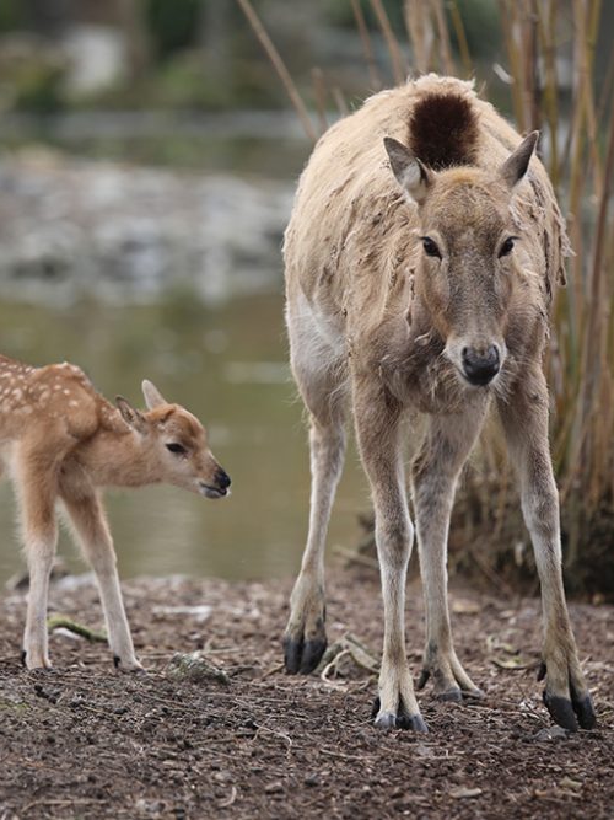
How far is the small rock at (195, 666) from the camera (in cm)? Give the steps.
Edge pixels: (167, 673), (229, 677)
Actual size ≈ 18.0 cm
Apparent size = √((229 − 167)² + (677 − 673)²) = 62 px
Focal length ≈ 3640 px
Distance from the camera = focal length × actual size / apparent size = 3640 × 18.0 / 62 = 1056.8 cm
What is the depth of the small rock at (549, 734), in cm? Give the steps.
Edge pixels: (533, 737), (569, 731)
Actual size ≈ 9.5 cm
Apparent size = √((569 − 533)² + (737 − 731)²) = 36 px
Distance from the camera = focal length × actual size / apparent size = 3640 × 9.5 / 36 = 960.6 cm
